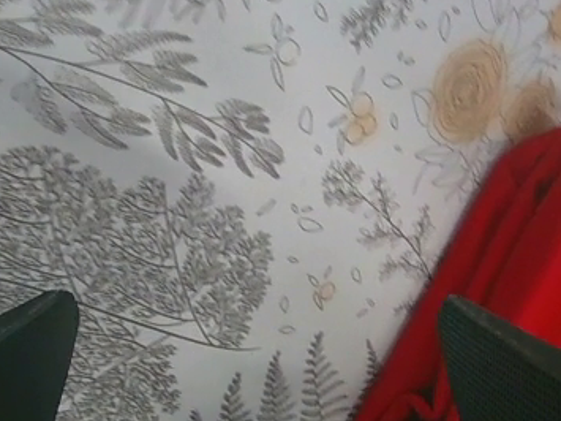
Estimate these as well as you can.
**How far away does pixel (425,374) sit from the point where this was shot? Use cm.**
26.3 centimeters

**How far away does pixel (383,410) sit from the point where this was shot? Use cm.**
26.7 centimeters

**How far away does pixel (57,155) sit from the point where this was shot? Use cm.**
16.6 centimeters

